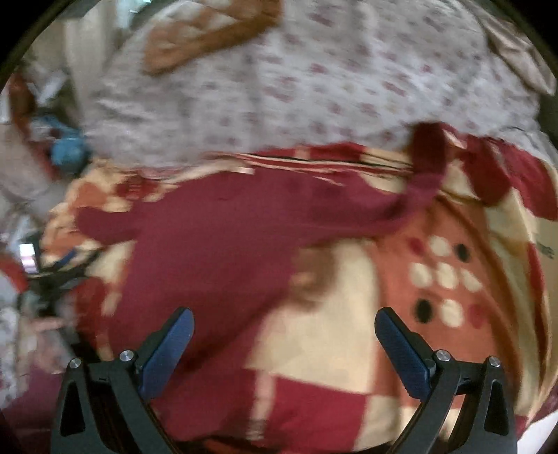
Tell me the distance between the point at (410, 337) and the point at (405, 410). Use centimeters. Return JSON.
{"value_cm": 19.9}
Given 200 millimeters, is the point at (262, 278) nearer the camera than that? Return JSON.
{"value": false}
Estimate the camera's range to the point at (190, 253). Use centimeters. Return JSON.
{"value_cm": 34.6}
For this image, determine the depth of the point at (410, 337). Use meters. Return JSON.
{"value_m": 0.076}
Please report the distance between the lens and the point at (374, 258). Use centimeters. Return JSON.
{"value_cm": 27.6}
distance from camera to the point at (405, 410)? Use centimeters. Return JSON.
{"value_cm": 16.7}
